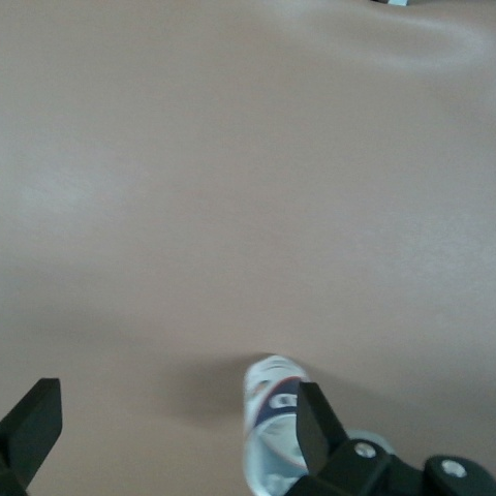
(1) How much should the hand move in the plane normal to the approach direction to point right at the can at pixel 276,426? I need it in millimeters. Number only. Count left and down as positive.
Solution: [-66, 85]
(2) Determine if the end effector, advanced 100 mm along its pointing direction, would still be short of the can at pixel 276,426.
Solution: yes
